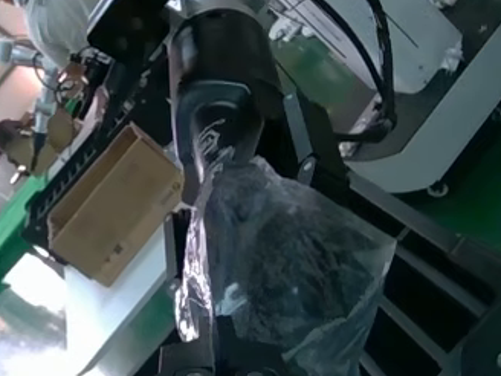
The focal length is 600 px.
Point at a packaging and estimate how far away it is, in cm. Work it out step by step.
Location: (130, 190)
Edge pixels: (69, 263), (162, 149)
Size in the image = sqrt((162 - 69)**2 + (263 - 149)**2) = 147 px
Actual size ~ 31.6 cm
Distance from the camera = focal length * actual size / size in the image = 600 * 31.6 / 147 = 129.0 cm
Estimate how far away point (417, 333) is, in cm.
39.7
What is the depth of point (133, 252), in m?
1.319
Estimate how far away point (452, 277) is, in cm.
40.9
